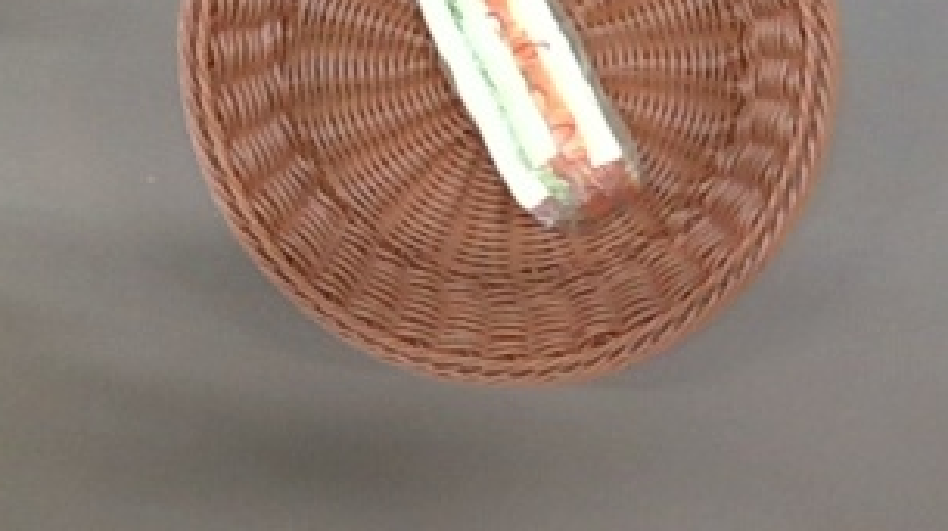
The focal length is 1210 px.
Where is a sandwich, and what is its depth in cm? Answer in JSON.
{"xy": [517, 76], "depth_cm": 49.3}
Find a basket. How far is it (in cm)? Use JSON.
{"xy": [306, 209], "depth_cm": 58.6}
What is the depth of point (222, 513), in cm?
66.5
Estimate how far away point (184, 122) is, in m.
0.60
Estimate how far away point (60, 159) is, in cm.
60.7
